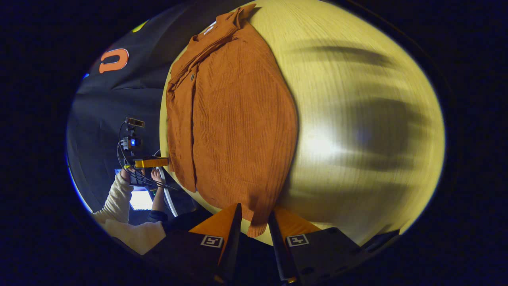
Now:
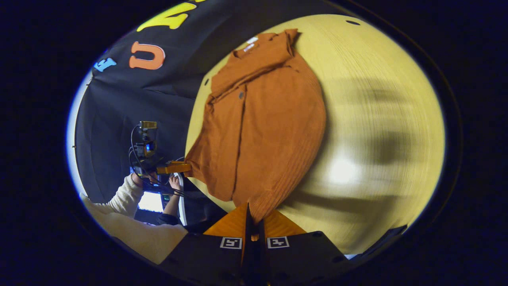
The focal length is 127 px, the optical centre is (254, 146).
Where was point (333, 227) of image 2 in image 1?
hidden
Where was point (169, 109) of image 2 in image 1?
[141, 103]
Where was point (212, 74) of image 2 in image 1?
[175, 61]
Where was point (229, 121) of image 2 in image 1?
[184, 106]
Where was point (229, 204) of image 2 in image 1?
[197, 195]
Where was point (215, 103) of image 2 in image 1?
[175, 89]
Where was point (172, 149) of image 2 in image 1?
[151, 142]
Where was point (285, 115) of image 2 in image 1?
[228, 91]
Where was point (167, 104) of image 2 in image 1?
[138, 98]
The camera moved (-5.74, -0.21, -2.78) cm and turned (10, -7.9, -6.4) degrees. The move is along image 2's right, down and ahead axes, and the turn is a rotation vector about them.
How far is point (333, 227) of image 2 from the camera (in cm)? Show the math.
Match in image 1: hidden, so can't triangulate
Depth ≈ 12.0 cm
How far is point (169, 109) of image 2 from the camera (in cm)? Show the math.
Match in image 1: (141, 103)
Lens distortion: too large to triangulate
Depth ≈ 95.7 cm
